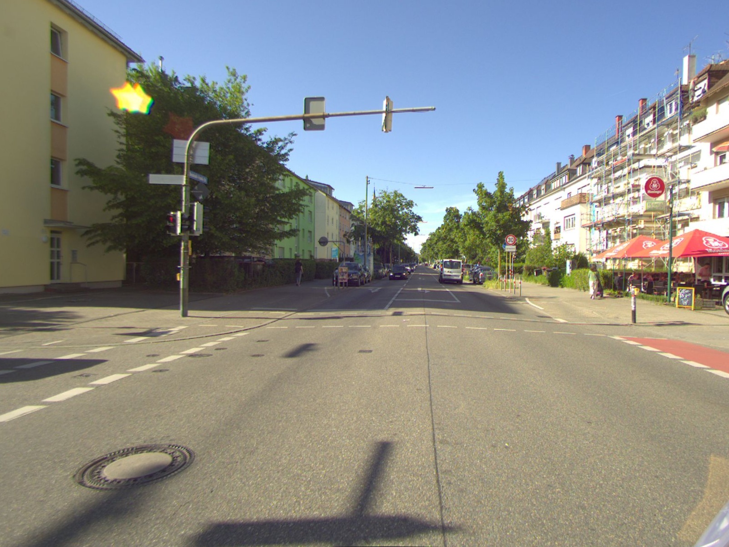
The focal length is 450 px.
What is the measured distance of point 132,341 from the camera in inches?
368

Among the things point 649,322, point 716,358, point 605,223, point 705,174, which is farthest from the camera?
point 605,223

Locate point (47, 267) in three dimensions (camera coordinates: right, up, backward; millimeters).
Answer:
(-13411, 239, -19904)

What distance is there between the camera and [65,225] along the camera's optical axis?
19757 millimetres

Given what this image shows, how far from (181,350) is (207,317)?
5211 mm

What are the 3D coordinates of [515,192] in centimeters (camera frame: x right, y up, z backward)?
(994, 511, -2924)

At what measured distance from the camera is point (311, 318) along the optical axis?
42.3 ft

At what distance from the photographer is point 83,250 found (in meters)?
21.9

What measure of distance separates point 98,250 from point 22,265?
4.32 meters

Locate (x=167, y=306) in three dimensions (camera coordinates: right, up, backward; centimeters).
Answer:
(-656, -105, -1554)

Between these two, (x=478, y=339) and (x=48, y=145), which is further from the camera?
(x=48, y=145)

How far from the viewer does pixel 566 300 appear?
762 inches

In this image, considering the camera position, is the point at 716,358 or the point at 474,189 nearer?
the point at 716,358

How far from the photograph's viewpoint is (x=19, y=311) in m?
13.6

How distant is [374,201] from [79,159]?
128ft

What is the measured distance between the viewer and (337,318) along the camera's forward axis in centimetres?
1254

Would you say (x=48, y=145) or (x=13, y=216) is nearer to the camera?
(x=13, y=216)

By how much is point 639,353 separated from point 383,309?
8166 mm

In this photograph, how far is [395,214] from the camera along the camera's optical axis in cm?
5780

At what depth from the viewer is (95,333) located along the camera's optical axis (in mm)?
10283

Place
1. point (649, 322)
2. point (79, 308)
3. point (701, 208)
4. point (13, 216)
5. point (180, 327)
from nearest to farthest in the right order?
point (180, 327) → point (649, 322) → point (79, 308) → point (13, 216) → point (701, 208)

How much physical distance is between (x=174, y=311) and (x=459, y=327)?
8915 millimetres

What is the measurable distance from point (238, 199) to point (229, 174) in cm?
310
